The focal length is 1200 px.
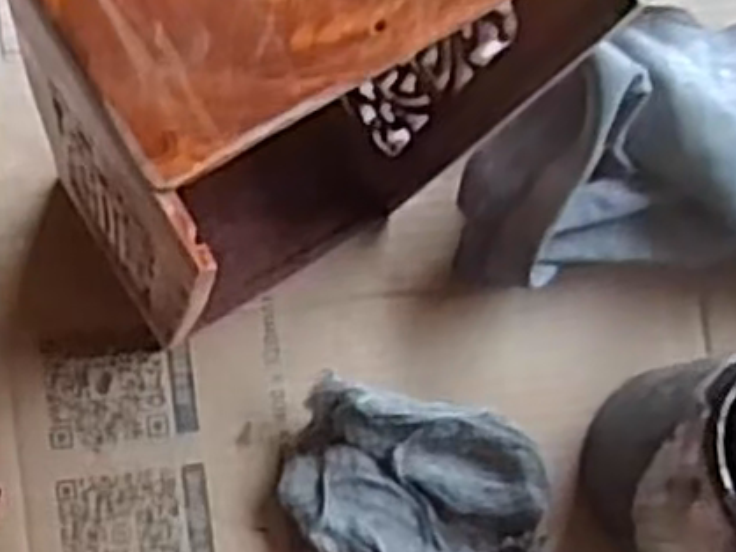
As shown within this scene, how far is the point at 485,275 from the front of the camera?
0.52m

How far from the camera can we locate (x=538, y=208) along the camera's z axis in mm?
498

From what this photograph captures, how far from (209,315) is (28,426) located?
0.300ft

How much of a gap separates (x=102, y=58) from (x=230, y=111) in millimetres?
31

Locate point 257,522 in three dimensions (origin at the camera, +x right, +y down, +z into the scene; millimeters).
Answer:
(-48, 107, 513)

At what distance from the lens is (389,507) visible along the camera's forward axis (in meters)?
0.51

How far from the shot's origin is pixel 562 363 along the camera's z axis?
557mm

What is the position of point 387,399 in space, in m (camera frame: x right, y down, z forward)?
(0.007, 0.051, 0.498)

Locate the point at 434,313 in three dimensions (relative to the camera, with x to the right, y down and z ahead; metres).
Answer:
(0.029, 0.017, 0.546)

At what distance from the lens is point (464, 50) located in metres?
0.38

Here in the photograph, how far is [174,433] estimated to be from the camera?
51.0 cm

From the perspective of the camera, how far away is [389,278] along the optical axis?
54.3cm

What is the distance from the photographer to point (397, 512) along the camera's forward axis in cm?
50.8

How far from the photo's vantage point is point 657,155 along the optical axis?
0.54 m

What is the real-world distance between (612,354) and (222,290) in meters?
0.18

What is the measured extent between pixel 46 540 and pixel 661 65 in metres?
0.33

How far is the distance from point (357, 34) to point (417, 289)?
0.902ft

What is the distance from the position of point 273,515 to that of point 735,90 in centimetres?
27.0
